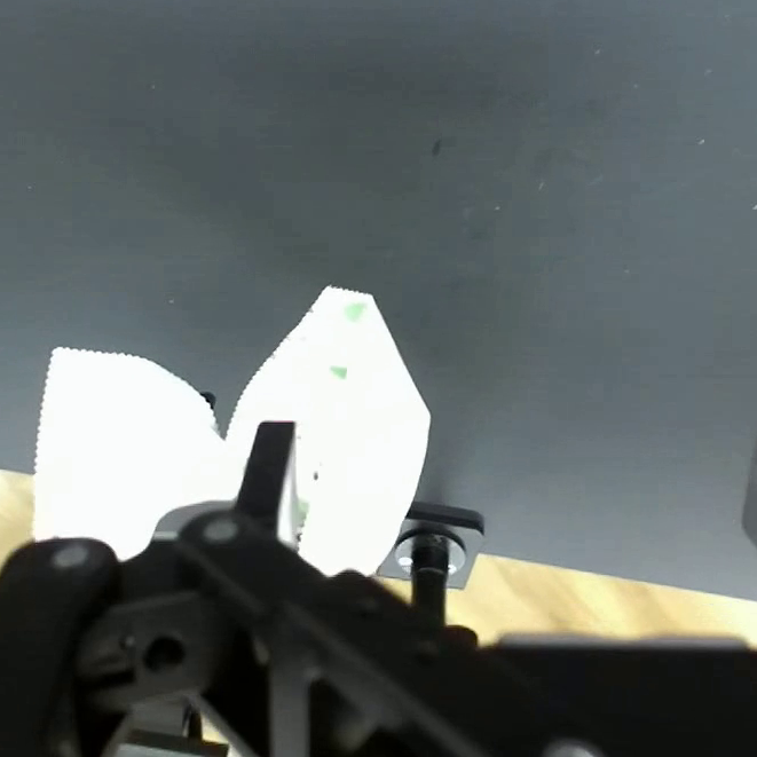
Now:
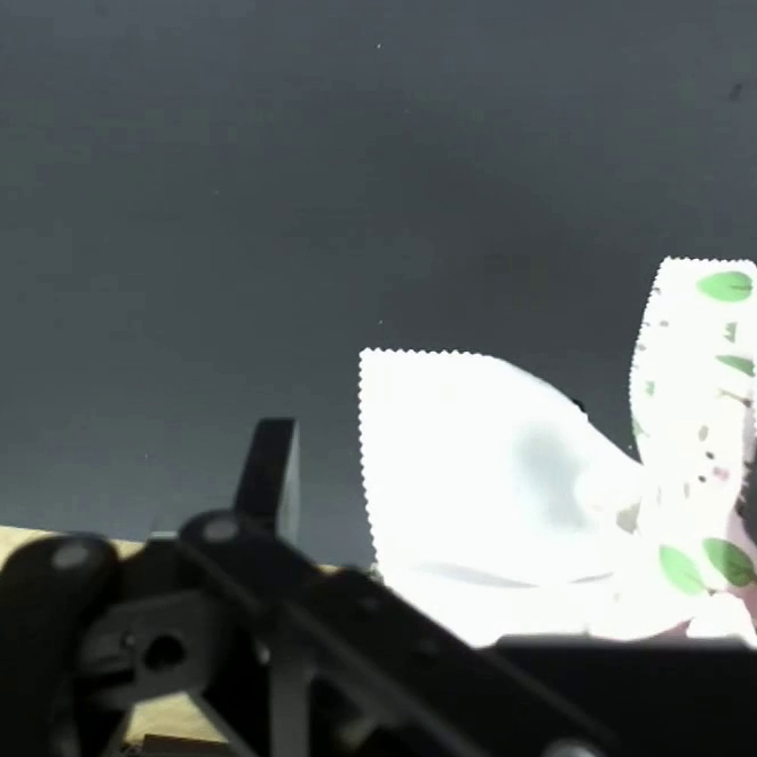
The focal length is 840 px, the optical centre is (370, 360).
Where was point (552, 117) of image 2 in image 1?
[296, 154]
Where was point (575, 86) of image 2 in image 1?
[312, 133]
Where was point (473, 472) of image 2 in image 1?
[112, 439]
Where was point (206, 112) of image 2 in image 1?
[19, 125]
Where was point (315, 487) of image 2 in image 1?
hidden
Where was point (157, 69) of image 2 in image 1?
out of view
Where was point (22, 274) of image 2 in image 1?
out of view
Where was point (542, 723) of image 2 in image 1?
on the gripper
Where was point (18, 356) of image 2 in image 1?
out of view
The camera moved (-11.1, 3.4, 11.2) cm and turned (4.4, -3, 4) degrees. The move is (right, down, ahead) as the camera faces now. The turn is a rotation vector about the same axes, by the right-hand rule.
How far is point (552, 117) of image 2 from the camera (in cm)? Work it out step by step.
In image 1: (296, 154)
Lens distortion: small
Corrected for the turn = (296, 154) rotated by (-4.4, 3, -4) degrees = (329, 226)
Shift in x = 329 − 552 = -223 px
Pixels from centre = 329 − 370 = -41 px
Depth = (focal length × move right − pixels from centre × move ahead) ÷ shift = (840 × (-11.1) − (-41) × 11.2) ÷ (-223) = (-9324 − (-459.2)) ÷ (-223) = -8864.8 ÷ (-223) = 39.8 cm
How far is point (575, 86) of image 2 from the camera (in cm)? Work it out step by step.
In image 1: (312, 133)
Lens distortion: small
Corrected for the turn = (312, 133) rotated by (-4.4, 3, -4) degrees = (344, 204)
Shift in x = 344 − 575 = -231 px
Pixels from centre = 344 − 370 = -26 px
Depth = (focal length × move right − pixels from centre × move ahead) ÷ shift = (840 × (-11.1) − (-26) × 11.2) ÷ (-231) = (-9324 − (-291.2)) ÷ (-231) = -9032.8 ÷ (-231) = 39.1 cm
